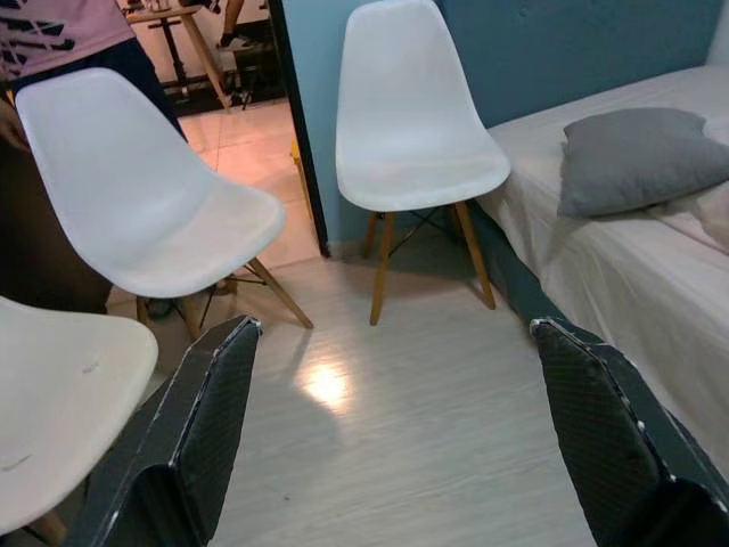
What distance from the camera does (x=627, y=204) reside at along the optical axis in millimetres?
808

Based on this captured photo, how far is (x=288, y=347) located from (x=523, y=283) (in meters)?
0.621

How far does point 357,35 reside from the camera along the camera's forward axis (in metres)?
1.145

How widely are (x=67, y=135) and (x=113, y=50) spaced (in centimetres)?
25.7

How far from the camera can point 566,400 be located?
9.2 centimetres

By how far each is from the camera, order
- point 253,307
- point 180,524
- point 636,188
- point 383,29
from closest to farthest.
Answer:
point 180,524
point 636,188
point 383,29
point 253,307

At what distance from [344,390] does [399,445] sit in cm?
19.8

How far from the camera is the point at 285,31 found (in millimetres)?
1144

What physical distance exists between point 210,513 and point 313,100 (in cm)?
127.9

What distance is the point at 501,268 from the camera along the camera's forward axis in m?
1.206

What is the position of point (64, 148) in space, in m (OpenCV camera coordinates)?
(-0.637, -0.262, 0.976)

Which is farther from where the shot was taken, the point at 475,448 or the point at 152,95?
the point at 152,95

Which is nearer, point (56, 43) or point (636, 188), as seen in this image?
point (636, 188)

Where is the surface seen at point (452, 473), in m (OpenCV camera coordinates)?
(0.167, 0.392, 0.909)

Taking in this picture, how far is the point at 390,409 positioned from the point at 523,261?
0.447 m

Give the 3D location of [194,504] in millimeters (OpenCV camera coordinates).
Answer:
(-27, 36, 71)

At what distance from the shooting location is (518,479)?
34.82 inches

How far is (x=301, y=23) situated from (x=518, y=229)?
72.4 cm

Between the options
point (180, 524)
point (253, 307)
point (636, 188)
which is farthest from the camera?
point (253, 307)

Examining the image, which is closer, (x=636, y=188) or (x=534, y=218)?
(x=636, y=188)

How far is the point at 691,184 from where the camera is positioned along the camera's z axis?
0.766m

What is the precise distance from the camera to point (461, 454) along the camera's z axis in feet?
3.080

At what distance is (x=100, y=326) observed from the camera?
2.648 feet
